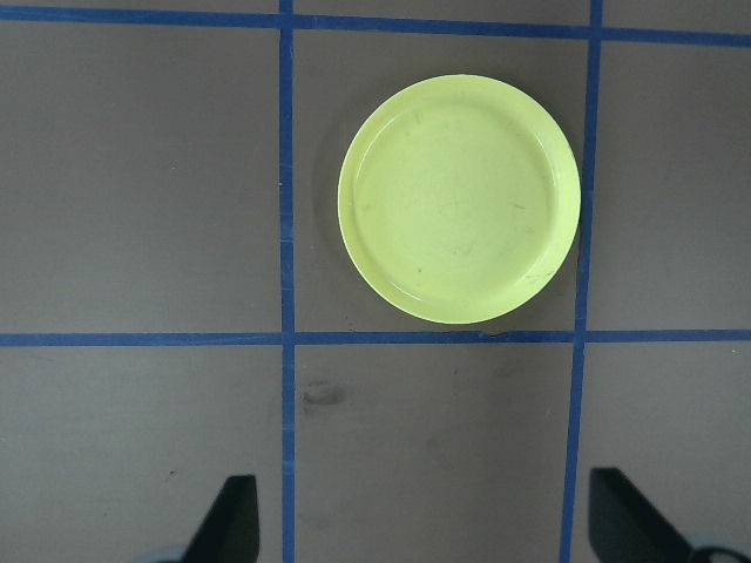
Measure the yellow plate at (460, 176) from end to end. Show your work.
Actual size ≈ 18.8 cm
Endpoints: (458, 75), (458, 323)
Apparent size = 323 - 75 = 248 px
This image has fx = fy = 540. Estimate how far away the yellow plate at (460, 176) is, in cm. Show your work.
Depth = focal length · actual size / apparent size = 540 · 18.8 / 248 = 40.9 cm
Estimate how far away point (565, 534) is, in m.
0.474
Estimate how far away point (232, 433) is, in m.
0.438
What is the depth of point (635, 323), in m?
0.454
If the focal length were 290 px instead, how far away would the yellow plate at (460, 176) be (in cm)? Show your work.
Depth = focal length · actual size / apparent size = 290 · 18.8 / 248 = 22.0 cm
